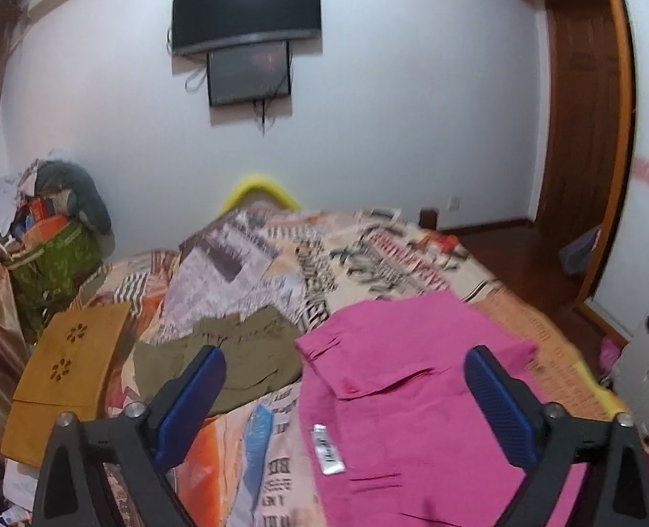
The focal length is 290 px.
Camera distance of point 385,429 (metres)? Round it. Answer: ~0.3 m
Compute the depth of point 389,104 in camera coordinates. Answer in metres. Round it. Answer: ~1.4 m
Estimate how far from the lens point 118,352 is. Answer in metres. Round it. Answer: ~0.6 m
